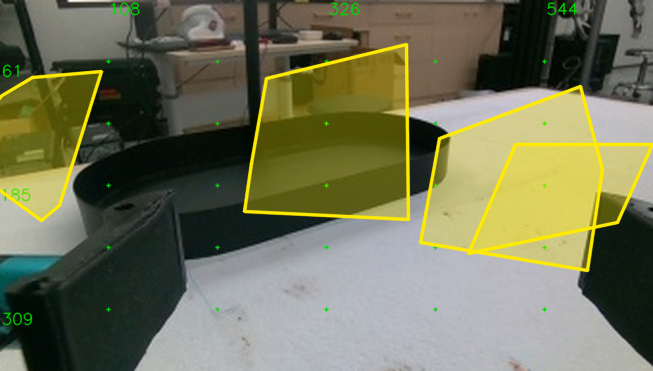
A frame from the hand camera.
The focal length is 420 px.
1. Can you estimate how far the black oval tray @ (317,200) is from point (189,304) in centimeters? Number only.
10.1
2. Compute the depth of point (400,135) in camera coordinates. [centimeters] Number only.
42.5
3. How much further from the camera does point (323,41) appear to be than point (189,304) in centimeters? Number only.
150.2
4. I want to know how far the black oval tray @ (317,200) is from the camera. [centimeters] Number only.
27.0
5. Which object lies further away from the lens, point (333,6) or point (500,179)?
point (333,6)
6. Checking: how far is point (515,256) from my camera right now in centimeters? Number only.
23.9
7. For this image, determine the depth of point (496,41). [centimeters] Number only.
342.6
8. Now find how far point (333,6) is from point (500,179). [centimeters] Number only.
261.8
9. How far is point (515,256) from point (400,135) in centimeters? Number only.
21.1
